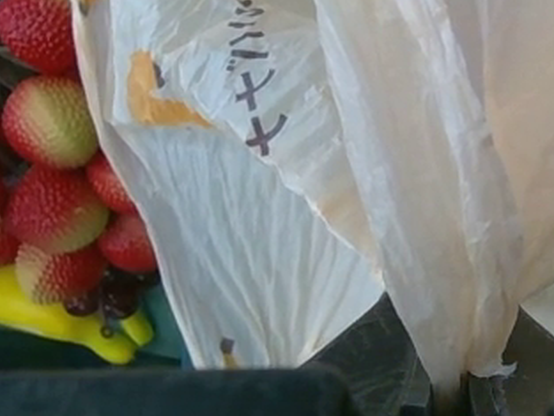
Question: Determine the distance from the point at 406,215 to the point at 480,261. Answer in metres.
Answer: 0.011

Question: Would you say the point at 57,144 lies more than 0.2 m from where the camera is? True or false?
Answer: True

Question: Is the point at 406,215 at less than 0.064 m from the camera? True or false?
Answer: False

